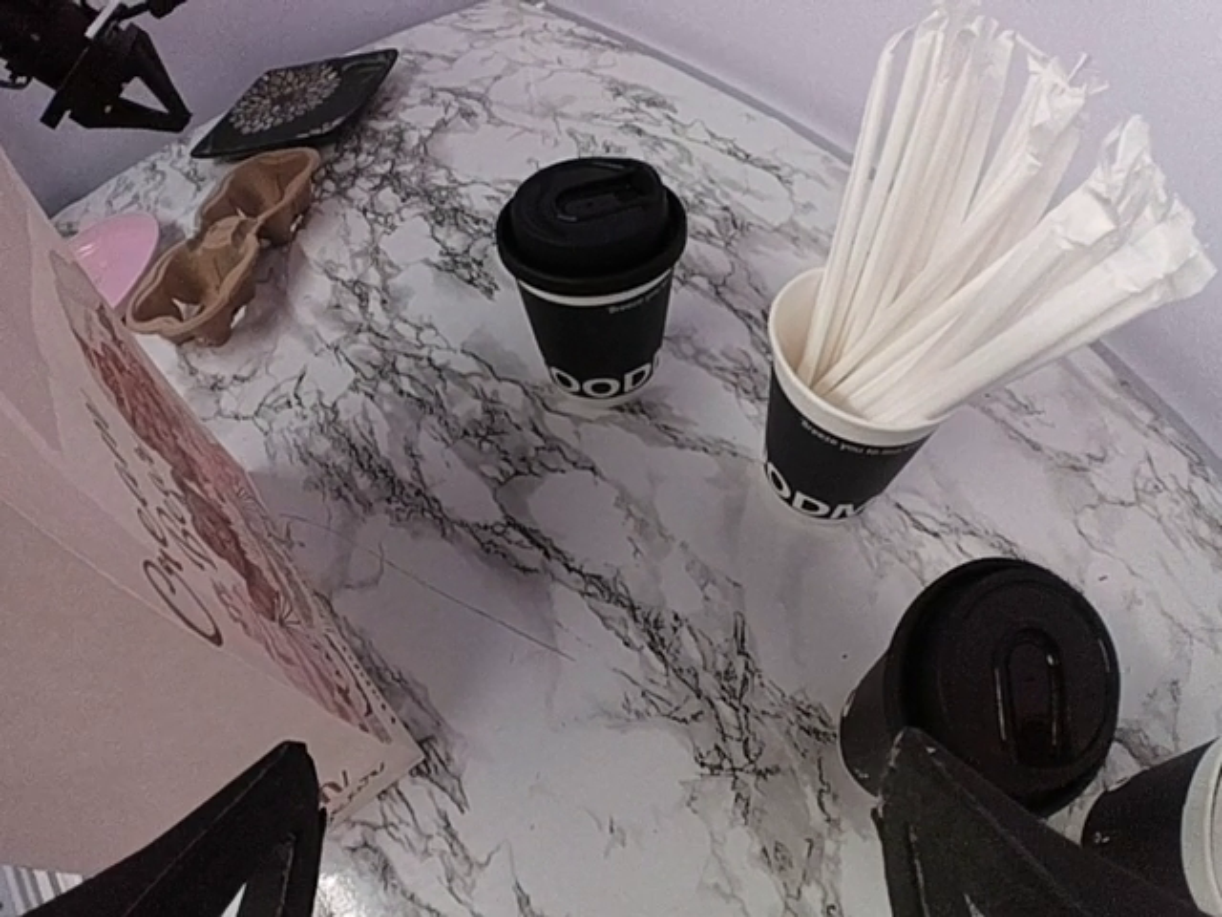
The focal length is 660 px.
How far from the camera would you say the brown cup carrier is?
[A] 9.9 centimetres
[B] 94.2 centimetres
[C] 44.4 centimetres
[D] 21.0 centimetres
C
How far from the camera would you say the paper bag is?
[A] 5.5 centimetres
[B] 11.3 centimetres
B
How far from the camera would you say the takeout coffee @ (592,234) is?
[A] 44.0 centimetres
[B] 27.1 centimetres
B
Can the hand, opened 10 centimetres, get around the takeout coffee @ (592,234)?
[A] No
[B] Yes
B
